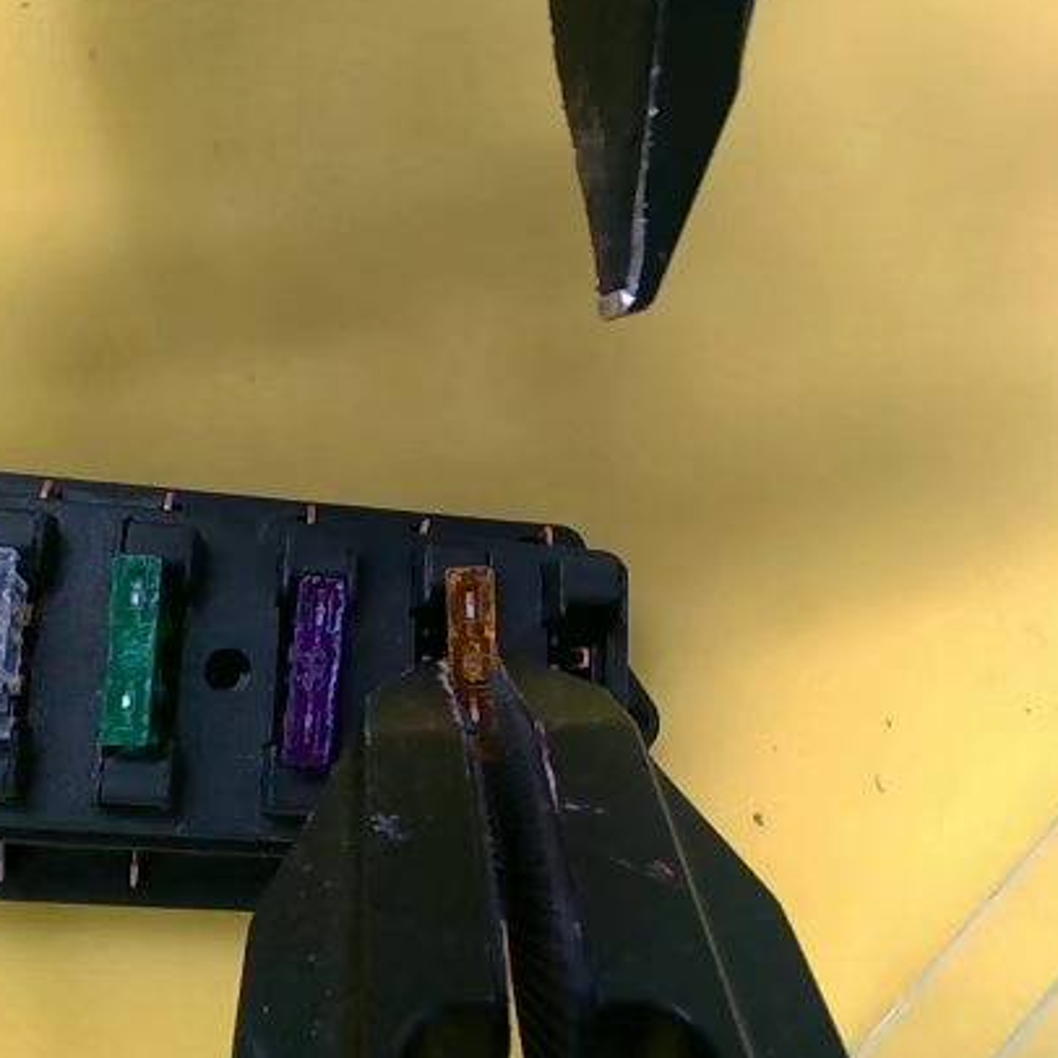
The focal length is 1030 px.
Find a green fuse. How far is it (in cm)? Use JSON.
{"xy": [134, 652], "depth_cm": 11.2}
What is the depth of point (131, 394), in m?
0.148
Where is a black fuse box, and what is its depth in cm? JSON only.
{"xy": [199, 764], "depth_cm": 11.5}
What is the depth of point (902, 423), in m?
0.170
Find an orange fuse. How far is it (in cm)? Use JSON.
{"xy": [470, 611], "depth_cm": 10.1}
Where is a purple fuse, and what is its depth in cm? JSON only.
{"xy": [316, 671], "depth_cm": 11.5}
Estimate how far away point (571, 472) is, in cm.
15.6
